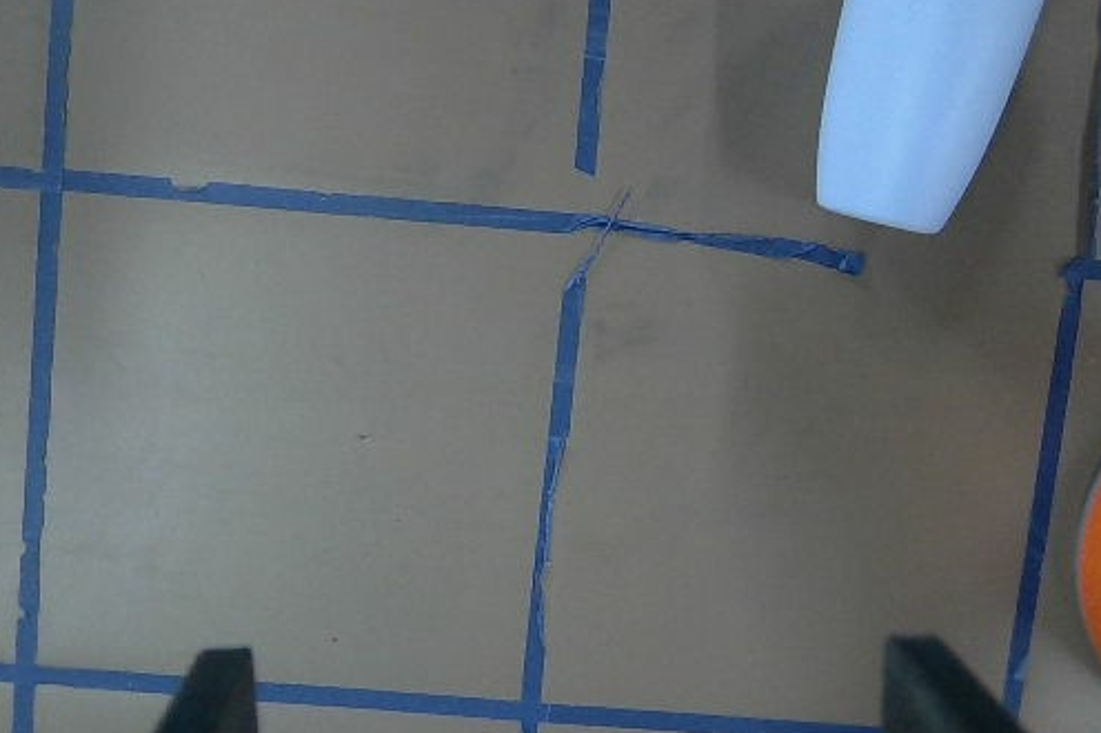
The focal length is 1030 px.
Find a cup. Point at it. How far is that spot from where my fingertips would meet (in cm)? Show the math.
Where the fingertips would meet: at (563, 666), depth ≈ 16.0 cm
Cup: at (933, 34), depth ≈ 40.9 cm
Forward = object depth - fingertip depth = 40.9 - 16.0 = 24.9 cm
Right of the fingertips ≈ 16.6 cm
Down from the fingertips ≈ -16.1 cm
Total distance = √(forward² + right² + down²) = √(24.9² + 16.6² + (-16.1)²) = 34.0 cm
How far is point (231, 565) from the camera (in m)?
0.495
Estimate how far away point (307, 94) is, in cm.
47.4
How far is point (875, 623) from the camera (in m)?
0.504
